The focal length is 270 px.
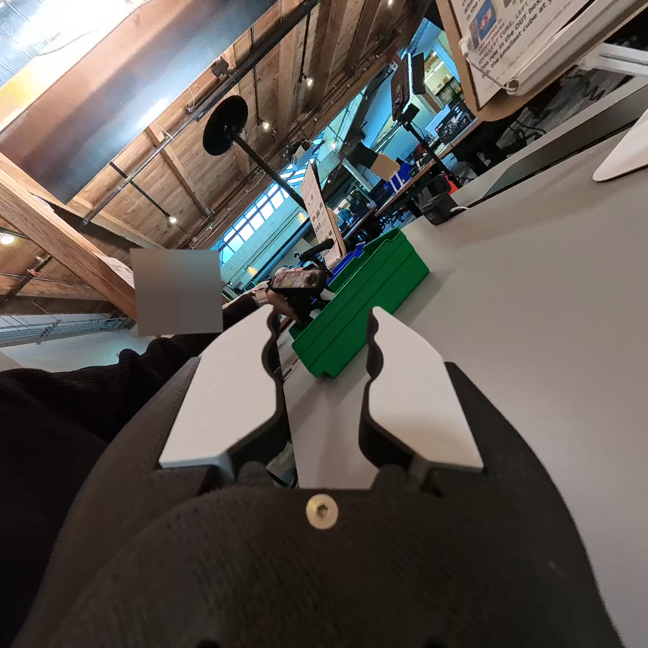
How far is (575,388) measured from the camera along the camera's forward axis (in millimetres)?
166

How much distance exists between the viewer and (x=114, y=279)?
68.37 inches

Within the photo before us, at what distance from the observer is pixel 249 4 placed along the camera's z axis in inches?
80.99

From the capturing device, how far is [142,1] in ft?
5.94

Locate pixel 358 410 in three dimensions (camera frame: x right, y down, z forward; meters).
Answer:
(0.044, 0.111, 0.348)

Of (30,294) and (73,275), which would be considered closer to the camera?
(30,294)

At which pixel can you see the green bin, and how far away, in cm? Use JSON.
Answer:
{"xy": [354, 315], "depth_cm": 47.0}

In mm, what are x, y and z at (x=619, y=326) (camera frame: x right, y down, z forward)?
(187, 1, 172)

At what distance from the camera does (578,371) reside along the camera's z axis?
0.17 m

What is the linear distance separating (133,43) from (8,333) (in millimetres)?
3460

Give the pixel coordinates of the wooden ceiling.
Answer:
[140,140]

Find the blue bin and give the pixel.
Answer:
(345, 261)

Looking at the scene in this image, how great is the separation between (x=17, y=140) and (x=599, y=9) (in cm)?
293.5

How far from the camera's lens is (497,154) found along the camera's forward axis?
2.09 meters

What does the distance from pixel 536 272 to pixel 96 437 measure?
1.882ft

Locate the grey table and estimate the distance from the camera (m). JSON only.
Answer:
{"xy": [525, 350], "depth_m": 0.213}

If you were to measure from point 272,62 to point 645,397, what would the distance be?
234.46 inches

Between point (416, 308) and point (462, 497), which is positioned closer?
point (462, 497)

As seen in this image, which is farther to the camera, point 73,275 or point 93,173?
point 73,275

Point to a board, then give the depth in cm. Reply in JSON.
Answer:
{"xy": [519, 45], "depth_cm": 25.2}

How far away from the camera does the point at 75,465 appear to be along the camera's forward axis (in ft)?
1.00

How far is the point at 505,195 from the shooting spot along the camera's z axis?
18.78 inches
